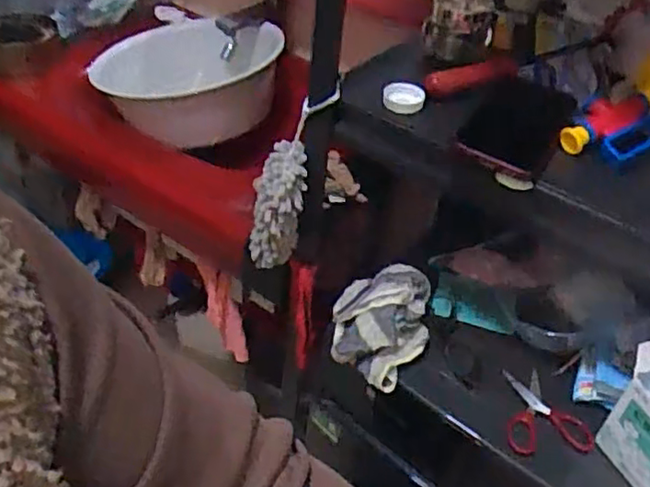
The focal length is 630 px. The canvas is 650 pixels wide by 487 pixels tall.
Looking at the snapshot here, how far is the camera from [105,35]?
1.220 meters

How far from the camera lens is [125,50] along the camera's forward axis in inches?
43.66

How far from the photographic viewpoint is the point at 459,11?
0.649m

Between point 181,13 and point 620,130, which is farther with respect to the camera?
point 181,13

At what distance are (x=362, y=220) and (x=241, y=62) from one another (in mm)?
341

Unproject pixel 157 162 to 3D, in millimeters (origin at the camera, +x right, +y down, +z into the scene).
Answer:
(-257, -125, 973)

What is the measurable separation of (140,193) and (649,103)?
0.686 meters

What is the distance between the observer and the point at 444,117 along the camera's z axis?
0.609 meters

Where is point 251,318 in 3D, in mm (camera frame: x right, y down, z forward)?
(-117, 120, 1012)

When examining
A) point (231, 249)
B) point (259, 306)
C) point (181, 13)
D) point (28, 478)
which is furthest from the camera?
point (181, 13)

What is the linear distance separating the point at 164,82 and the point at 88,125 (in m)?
0.160

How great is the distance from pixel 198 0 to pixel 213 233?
58.6 centimetres

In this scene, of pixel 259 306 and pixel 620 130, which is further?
pixel 259 306

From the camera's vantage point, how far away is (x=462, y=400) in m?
0.653

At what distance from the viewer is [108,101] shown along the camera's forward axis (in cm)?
104.6

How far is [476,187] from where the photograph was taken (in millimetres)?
560

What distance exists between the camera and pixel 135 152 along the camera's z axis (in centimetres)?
98.2

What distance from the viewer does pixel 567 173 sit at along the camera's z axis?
1.900 ft

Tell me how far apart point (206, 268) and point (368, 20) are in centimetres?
47.3

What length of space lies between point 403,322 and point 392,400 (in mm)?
85

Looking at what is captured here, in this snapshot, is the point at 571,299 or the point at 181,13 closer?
the point at 571,299

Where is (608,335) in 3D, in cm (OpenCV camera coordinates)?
(31.1, 10.1, 69.4)

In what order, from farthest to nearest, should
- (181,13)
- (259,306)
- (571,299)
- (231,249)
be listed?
(181,13) → (259,306) → (231,249) → (571,299)
